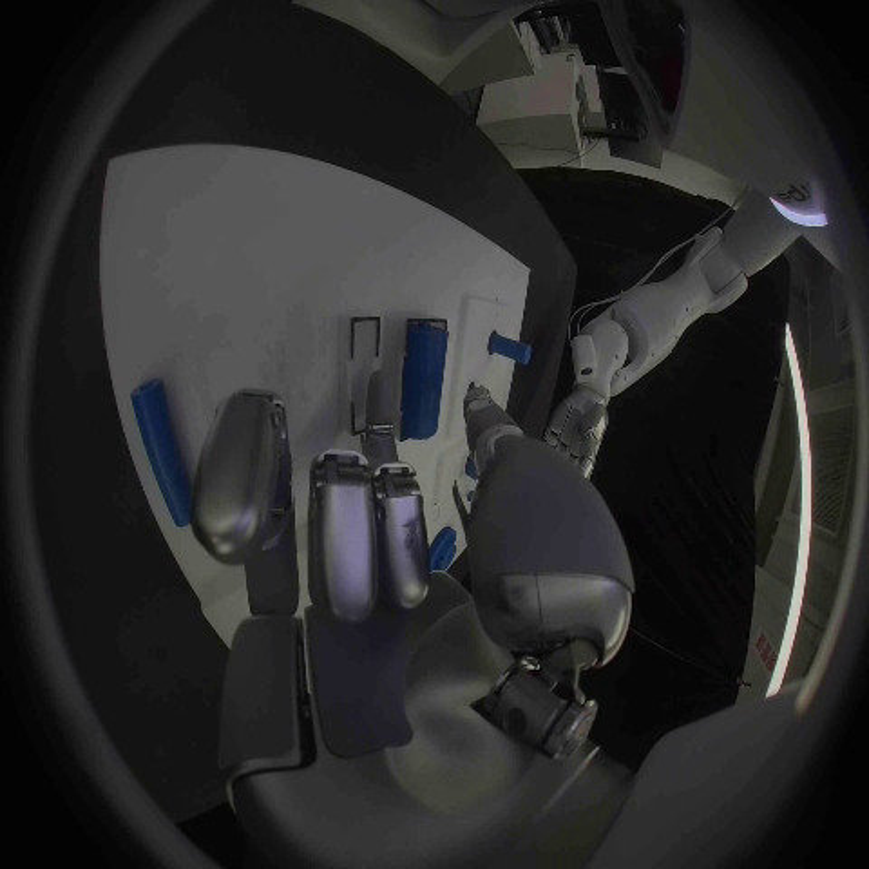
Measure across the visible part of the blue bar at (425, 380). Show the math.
True size ≈ 2.6 cm
Endpoints: (403, 378), (442, 382)
Size in pixels = √((442 − 403)² + (382 − 378)²) = 39 px
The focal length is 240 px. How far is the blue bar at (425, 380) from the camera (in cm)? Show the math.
Distance = focal length × true size / size in pixels = 240 × 2.6 / 39 = 16.0 cm
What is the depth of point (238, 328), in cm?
8.4
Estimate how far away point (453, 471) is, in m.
0.28
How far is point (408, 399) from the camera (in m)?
0.15
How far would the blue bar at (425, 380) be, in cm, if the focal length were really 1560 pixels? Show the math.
Distance = focal length × true size / size in pixels = 1560 × 2.6 / 39 = 104.0 cm
